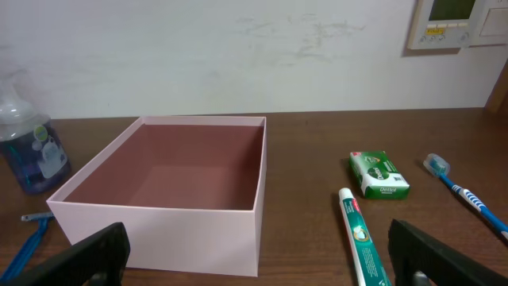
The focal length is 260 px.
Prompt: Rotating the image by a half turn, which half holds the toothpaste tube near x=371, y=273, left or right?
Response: Left.

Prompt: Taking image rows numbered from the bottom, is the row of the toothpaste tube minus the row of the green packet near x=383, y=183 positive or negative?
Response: Negative.

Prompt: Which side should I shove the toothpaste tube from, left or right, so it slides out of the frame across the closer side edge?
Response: Left.

